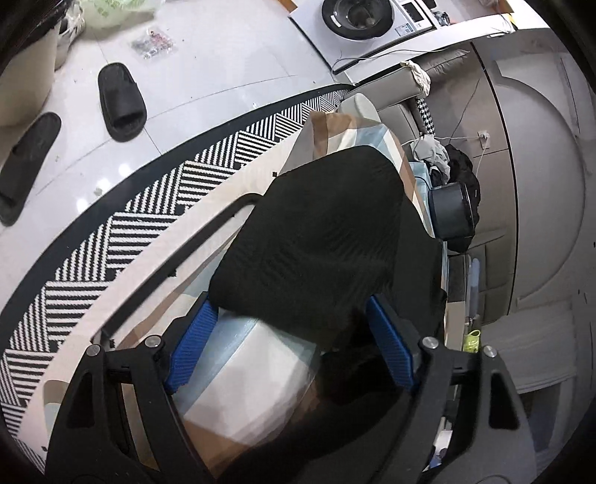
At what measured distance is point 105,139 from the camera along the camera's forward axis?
455 millimetres

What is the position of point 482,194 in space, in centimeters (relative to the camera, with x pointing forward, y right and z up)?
(215.3, 247.1, 54.6)

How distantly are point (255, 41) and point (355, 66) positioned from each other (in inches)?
31.72

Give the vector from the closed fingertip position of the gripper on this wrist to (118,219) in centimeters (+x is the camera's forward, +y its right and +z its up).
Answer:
(22.9, -33.6, 6.9)

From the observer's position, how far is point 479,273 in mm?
2763

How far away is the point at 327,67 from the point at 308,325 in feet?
6.699

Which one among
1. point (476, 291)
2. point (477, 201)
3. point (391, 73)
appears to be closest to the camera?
point (391, 73)

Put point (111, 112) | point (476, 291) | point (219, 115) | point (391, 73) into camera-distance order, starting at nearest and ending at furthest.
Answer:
point (111, 112) < point (219, 115) < point (391, 73) < point (476, 291)

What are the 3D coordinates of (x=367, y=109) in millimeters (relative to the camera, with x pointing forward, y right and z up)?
(1472, 579, 954)

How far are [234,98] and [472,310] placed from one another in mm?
3700

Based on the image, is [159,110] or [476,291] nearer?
[159,110]

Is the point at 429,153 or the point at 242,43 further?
the point at 429,153

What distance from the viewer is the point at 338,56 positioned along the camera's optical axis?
4.445ft

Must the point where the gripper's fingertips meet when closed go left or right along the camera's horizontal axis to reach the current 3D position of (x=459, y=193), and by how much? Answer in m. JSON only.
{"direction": "right", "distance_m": 0.931}

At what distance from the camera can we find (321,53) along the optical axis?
4.686 ft

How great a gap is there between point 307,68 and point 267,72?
1.614 ft

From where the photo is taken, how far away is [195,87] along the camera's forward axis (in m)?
0.703

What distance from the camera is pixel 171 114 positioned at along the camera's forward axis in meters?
0.630

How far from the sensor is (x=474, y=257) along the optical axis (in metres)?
2.691

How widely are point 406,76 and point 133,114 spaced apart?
1.650 meters

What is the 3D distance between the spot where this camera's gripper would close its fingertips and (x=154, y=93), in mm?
850

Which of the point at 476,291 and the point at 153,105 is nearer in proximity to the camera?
the point at 153,105

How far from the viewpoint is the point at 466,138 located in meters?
1.862

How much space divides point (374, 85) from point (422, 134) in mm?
513

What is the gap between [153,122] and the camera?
0.581 m

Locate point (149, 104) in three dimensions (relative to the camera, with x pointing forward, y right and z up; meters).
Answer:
(0.574, -0.473, 0.444)

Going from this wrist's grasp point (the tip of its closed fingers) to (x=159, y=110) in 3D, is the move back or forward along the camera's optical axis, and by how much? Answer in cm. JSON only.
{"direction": "forward", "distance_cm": 47.0}
